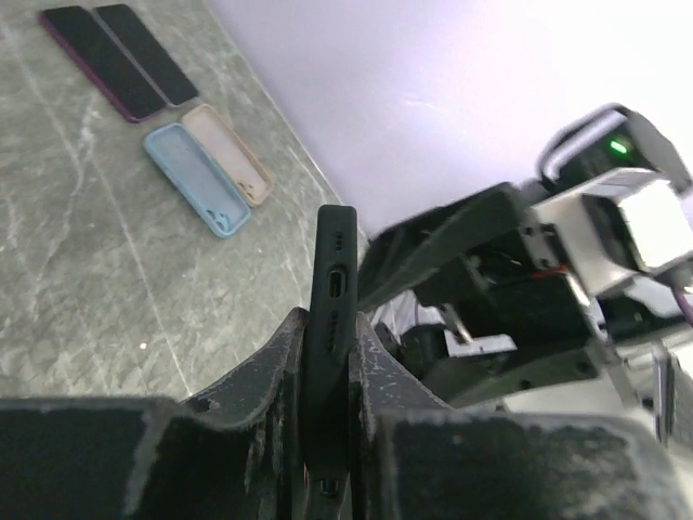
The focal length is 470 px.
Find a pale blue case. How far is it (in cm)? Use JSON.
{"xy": [192, 170], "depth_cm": 59.4}
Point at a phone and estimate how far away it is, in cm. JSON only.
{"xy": [70, 24], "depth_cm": 52.9}
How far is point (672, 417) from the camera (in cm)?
72.9
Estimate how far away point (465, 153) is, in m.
0.80
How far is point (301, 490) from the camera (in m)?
0.11
